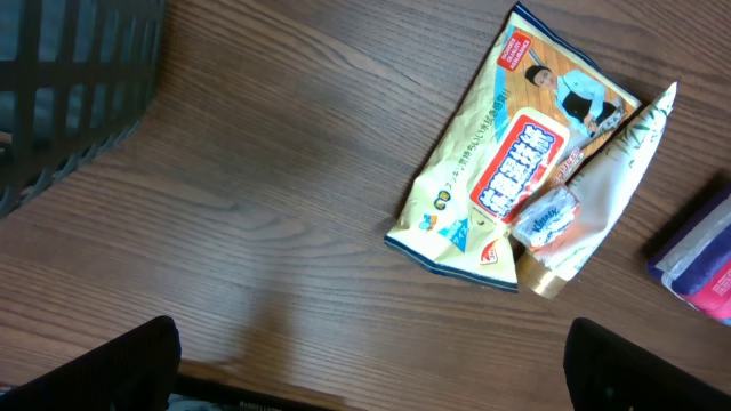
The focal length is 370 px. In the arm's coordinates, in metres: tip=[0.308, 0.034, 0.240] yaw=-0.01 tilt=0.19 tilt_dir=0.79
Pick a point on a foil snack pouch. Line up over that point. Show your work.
Foil snack pouch: at (544, 109)
Spot straight below the gripper: (330, 156)
Offset right in the picture ≈ 0.187 m
Offset up in the picture ≈ 0.042 m
Picture right, in the arm's axes = (cos(yaw), sin(yaw)) = (cos(-0.01), sin(-0.01)) = (1.000, -0.010)
Picture up, in the arm's axes = (-sin(yaw), cos(yaw)) = (0.010, 1.000)
Move = offset right × picture right + offset up × picture up = 0.187 × (1.000, -0.010) + 0.042 × (0.010, 1.000) = (0.187, 0.040) m
Goal = tip + move = (0.308, 0.034) + (0.187, 0.040) = (0.495, 0.074) m
Length of the move = √(0.187² + 0.040²) = 0.191 m
Already lined up (within 0.02 m)? 0.191 ≥ 0.02, so no
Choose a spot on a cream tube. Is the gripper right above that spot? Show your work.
Cream tube: at (602, 186)
Spot straight below the gripper: (330, 156)
Offset right in the picture ≈ 0.243 m
Offset up in the picture ≈ -0.025 m
Picture right, in the arm's axes = (cos(yaw), sin(yaw)) = (cos(-0.01), sin(-0.01)) = (1.000, -0.010)
Picture up, in the arm's axes = (-sin(yaw), cos(yaw)) = (0.010, 1.000)
Move = offset right × picture right + offset up × picture up = 0.243 × (1.000, -0.010) + (-0.025) × (0.010, 1.000) = (0.243, -0.027) m
Goal = tip + move = (0.308, 0.034) + (0.243, -0.027) = (0.551, 0.007) m
Length of the move = √(0.243² + (-0.027)²) = 0.244 m
Lined up (within 0.02 m)? 0.244 ≥ 0.02, so no
